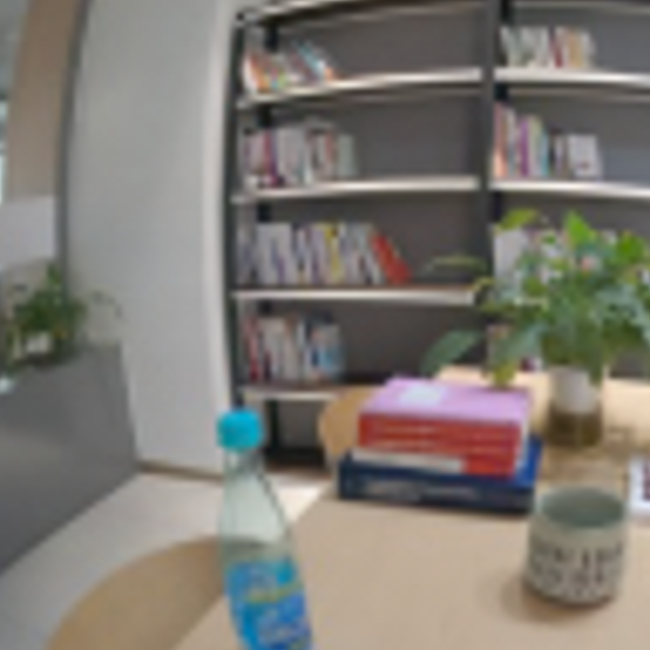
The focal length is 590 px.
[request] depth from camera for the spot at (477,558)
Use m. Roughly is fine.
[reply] 0.58 m.
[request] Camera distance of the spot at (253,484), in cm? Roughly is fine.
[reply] 40 cm.
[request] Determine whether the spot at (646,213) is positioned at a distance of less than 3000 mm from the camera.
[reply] Yep.
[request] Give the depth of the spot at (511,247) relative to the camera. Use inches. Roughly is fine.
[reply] 83 in.
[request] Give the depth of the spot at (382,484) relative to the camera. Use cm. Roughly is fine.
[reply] 73 cm.
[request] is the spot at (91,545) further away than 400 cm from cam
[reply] Nope.
